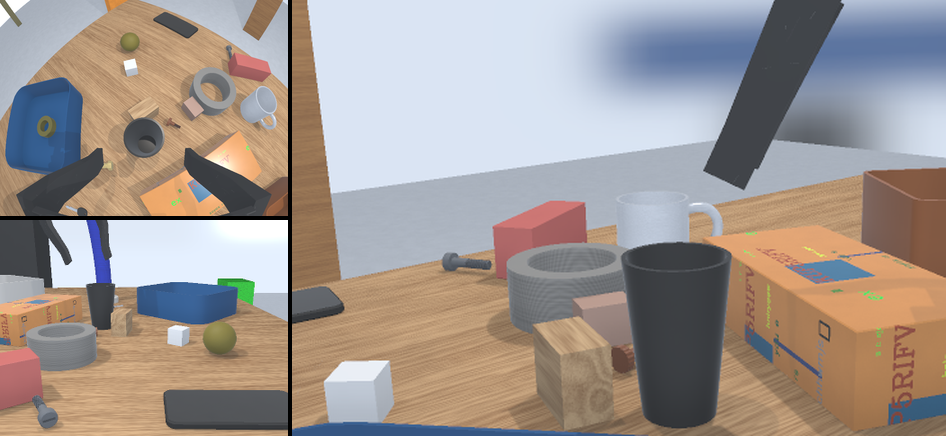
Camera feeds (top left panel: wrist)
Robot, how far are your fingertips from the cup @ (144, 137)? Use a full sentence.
Right now, the cup @ (144, 137) is 155 millimetres from the gripper tips.

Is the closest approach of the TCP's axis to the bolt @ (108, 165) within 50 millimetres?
no

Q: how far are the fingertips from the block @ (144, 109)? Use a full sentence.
Distance from the claw tips to the block @ (144, 109) is estimated at 143 millimetres.

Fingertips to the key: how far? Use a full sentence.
The Euclidean distance from the gripper fingertips to the key is 261 millimetres.

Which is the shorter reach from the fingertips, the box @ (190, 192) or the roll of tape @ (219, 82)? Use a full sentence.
In the comparison of the box @ (190, 192) and the roll of tape @ (219, 82), the gripper's nearest is the box.

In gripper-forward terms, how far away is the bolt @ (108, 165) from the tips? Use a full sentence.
Ignoring sideways offset, the bolt @ (108, 165) is ahead of the fingertips along the gripper's pointing direction by 118 millimetres.

